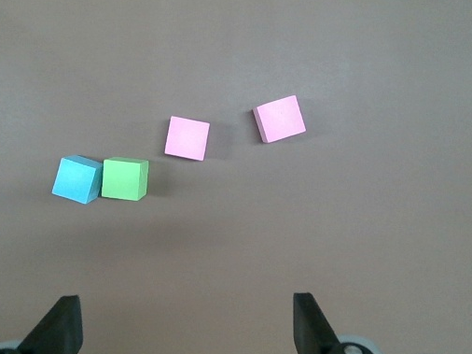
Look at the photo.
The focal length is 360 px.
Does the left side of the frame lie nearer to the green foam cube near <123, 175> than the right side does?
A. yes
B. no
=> A
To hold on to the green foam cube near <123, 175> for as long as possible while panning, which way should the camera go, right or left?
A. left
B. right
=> A
